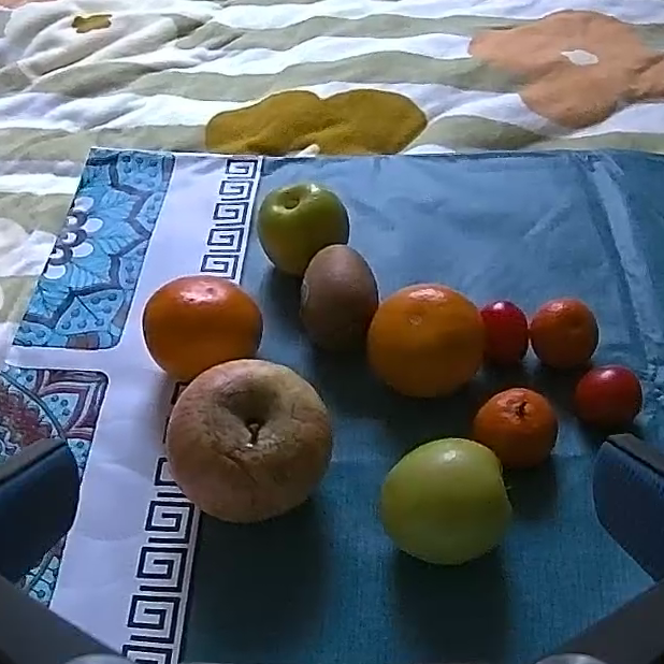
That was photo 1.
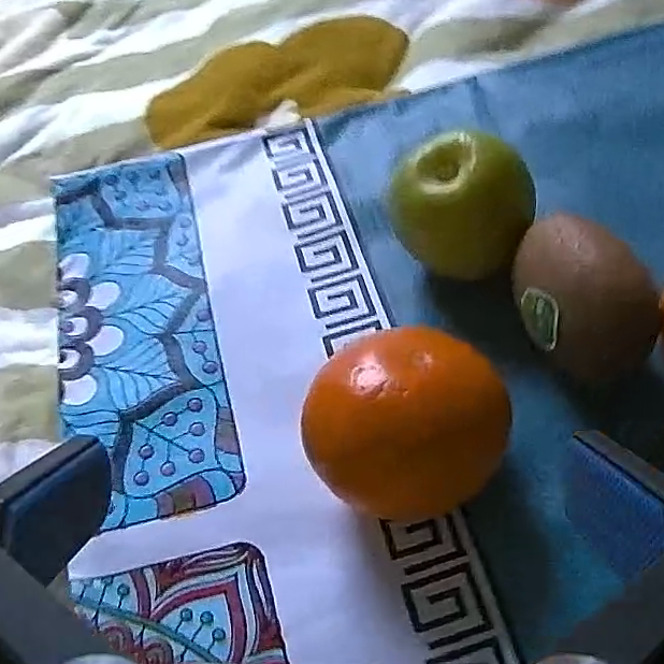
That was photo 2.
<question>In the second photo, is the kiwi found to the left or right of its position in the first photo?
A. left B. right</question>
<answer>B.</answer>
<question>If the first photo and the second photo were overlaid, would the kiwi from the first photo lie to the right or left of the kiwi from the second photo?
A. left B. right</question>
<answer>A.</answer>
